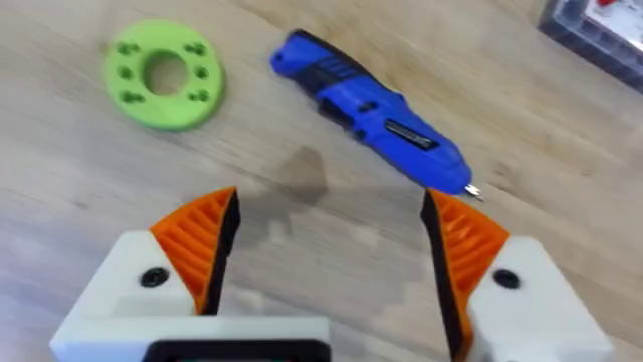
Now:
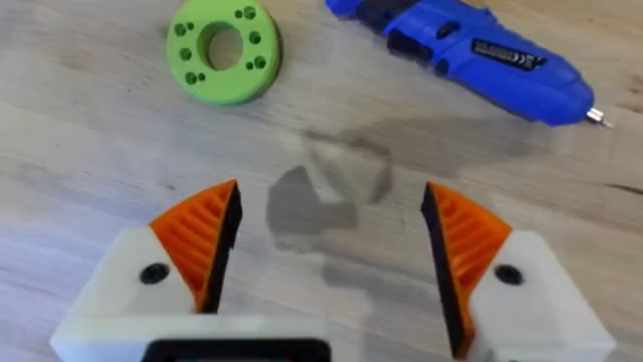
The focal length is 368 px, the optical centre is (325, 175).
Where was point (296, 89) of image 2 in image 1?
[234, 128]
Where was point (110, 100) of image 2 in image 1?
[25, 103]
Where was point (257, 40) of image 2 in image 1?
[202, 75]
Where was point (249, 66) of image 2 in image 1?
[191, 97]
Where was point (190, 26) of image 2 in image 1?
[135, 48]
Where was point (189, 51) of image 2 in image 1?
[129, 71]
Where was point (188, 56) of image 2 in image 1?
[128, 76]
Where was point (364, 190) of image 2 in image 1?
[285, 229]
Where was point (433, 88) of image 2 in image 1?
[354, 147]
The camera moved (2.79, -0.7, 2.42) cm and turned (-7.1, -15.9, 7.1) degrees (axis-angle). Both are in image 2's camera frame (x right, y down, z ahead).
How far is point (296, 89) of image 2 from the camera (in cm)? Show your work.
Same point in image 1: (234, 128)
Lens distortion: small
With the camera's turn undone = (234, 128) rotated by (7.1, 15.9, -7.1) degrees = (329, 88)
Disparity in x = 329 - 296 = 33 px
Pixels from centre = 329 - 325 = 4 px
Depth = (focal length * move right - pixels from centre * move ahead) / disparity = (368 * 2.79 - 4 * 2.42) / 33 = (1026.72 - 9.68) / 33 = 1017.04 / 33 = 30.8 cm
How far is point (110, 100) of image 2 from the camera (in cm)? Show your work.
Same point in image 1: (25, 103)
Lens distortion: small
With the camera's turn undone = (25, 103) rotated by (7.1, 15.9, -7.1) degrees = (154, 97)
Disparity in x = 154 - 110 = 44 px
Pixels from centre = 154 - 325 = -171 px
Depth = (focal length * move right - pixels from centre * move ahead) / disparity = (368 * 2.79 - (-171) * 2.42) / 44 = (1026.72 - (-413.82)) / 44 = 1440.54 / 44 = 32.7 cm
